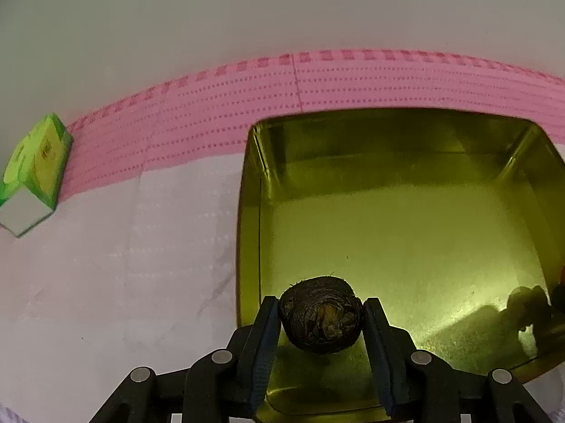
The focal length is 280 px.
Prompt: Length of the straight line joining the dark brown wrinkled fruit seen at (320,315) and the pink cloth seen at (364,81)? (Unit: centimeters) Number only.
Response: 25

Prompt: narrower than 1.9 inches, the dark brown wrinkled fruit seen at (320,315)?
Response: yes

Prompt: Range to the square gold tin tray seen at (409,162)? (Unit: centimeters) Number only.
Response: 21

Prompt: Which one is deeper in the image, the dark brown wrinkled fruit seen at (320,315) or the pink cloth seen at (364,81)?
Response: pink cloth

